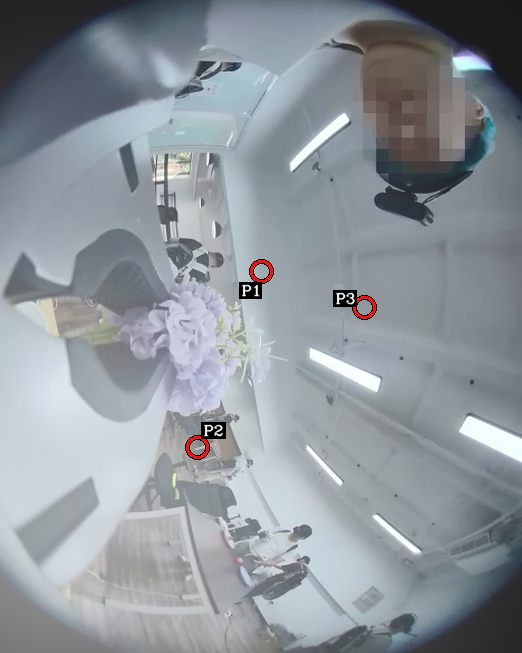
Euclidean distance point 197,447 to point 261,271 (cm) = 655
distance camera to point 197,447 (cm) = 489
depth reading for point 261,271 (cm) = 335
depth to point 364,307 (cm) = 253
